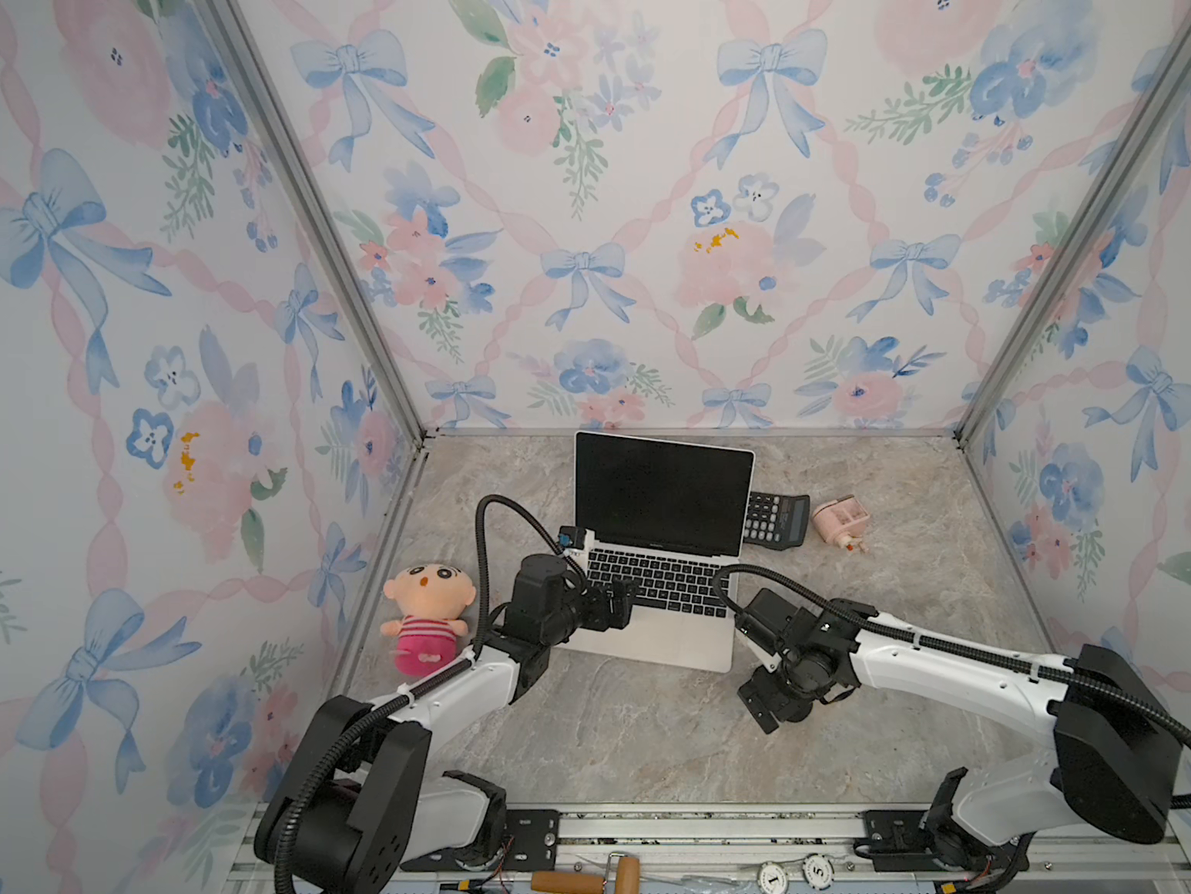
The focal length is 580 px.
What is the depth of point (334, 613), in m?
0.970
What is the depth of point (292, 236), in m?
0.859
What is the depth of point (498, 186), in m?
0.882
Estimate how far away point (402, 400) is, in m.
1.172
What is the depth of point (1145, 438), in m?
0.806
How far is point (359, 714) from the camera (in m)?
0.461
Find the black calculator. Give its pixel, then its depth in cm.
(769, 519), 106.1 cm
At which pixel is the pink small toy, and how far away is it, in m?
(843, 519), 1.024 m
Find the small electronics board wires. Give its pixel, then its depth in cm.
(489, 891), 72.9 cm
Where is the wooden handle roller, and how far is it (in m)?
(622, 875), 0.715 m
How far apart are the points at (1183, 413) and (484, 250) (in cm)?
103.8
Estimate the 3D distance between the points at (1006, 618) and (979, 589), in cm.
6.0
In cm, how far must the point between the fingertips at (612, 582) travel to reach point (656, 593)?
11.1
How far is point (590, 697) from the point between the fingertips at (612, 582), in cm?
17.7
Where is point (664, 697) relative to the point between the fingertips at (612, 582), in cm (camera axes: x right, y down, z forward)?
8.1, 17.3, -1.7
